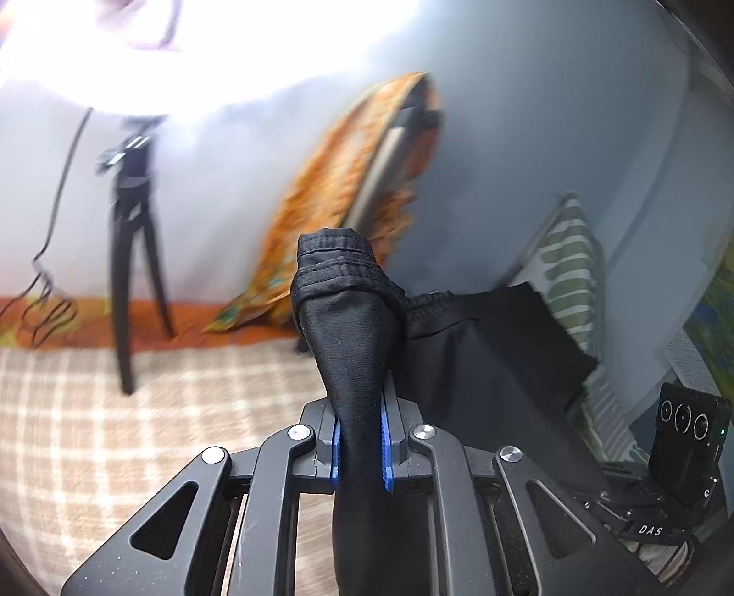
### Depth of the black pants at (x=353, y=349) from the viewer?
4.3 inches

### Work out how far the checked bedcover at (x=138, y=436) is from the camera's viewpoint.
6.1 inches

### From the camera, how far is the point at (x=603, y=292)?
27.7 inches

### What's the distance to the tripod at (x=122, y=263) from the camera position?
5.5 inches

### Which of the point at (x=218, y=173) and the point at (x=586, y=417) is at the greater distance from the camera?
The point at (x=586, y=417)

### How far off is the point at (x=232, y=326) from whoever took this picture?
11.4 inches

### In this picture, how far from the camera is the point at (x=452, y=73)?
8.3 inches

